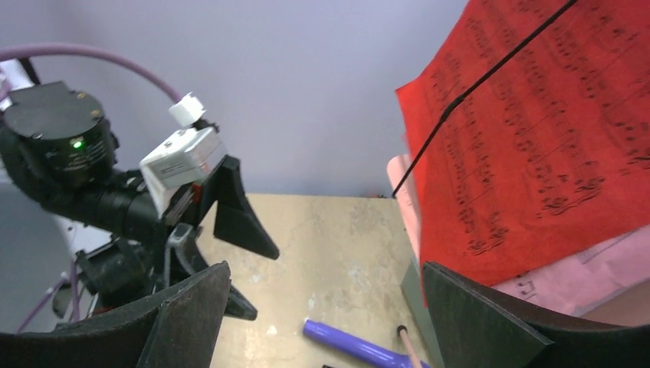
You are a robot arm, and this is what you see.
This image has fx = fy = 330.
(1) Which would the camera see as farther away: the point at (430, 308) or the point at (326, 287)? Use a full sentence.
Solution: Comparing how far the point at (430, 308) and the point at (326, 287) are from the camera, the farther is the point at (326, 287).
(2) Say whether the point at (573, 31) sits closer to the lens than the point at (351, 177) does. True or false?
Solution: true
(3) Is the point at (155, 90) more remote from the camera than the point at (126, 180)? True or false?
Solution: true
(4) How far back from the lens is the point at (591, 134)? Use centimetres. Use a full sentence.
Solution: From where the picture was taken, the point at (591, 134) is about 14.5 cm away.
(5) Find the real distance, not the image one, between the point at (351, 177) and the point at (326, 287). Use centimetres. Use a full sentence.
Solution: A straight line from the point at (351, 177) to the point at (326, 287) would be 30.5 cm long.
